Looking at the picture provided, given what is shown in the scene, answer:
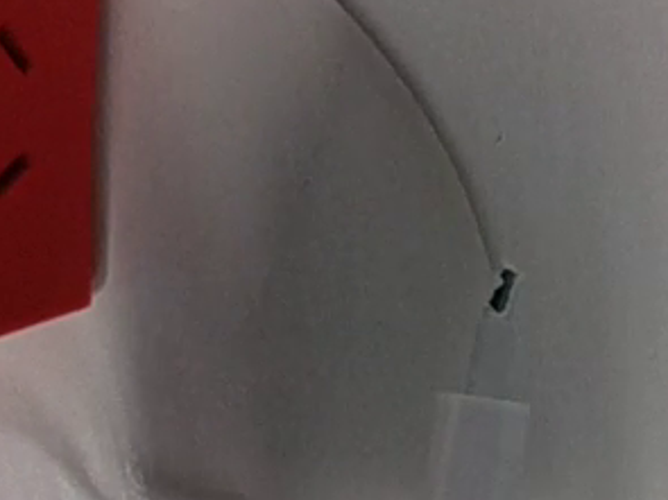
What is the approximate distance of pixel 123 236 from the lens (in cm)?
10.4

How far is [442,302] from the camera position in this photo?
9.7 centimetres

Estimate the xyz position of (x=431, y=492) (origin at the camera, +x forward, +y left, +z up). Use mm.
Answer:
(75, -10, -24)

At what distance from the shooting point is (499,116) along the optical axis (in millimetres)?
95

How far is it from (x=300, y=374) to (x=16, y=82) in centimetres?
5.1

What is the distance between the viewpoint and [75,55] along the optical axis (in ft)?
0.308

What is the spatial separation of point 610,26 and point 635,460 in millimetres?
57

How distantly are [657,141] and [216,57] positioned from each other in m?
0.058

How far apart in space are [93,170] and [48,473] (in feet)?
0.148

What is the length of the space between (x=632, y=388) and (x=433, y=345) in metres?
0.027

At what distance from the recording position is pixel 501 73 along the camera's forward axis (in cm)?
9.4

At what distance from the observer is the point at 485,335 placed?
9.6cm

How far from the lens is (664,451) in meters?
0.094

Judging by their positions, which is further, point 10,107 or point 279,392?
point 279,392

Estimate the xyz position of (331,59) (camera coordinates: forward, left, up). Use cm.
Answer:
(9.8, 0.1, 2.4)

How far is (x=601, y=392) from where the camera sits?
0.311 ft

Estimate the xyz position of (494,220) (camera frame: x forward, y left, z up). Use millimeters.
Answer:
(96, -20, 4)

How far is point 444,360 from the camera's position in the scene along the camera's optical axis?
0.098 m

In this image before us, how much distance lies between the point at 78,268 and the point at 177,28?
3.4 centimetres

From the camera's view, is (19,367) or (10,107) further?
(19,367)
